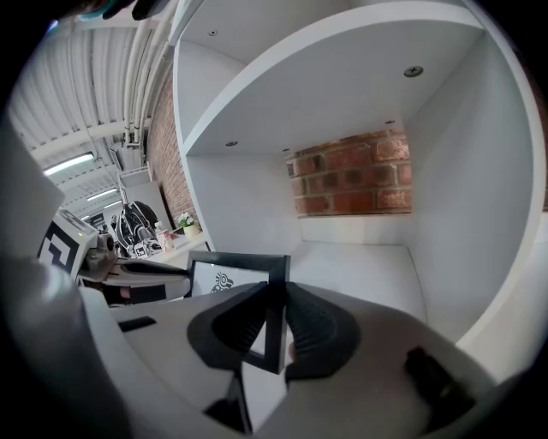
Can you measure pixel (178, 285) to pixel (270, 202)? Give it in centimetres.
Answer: 20.1 cm or so.
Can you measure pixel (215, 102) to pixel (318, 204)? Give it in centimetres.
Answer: 35.5 cm or so.
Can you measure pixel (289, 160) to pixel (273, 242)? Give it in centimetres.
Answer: 26.7 cm or so.
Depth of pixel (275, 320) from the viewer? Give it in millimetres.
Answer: Estimated at 100 mm.
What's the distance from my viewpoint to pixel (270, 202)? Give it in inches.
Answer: Roughly 9.9 in.
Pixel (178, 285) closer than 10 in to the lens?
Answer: Yes.
